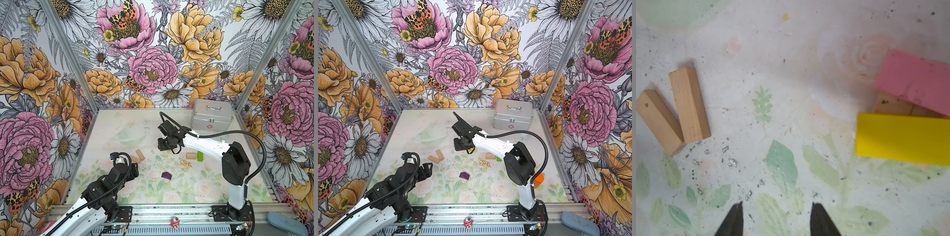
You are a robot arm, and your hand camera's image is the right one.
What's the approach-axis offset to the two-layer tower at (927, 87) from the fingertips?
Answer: 61 mm
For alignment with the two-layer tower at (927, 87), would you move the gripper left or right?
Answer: right
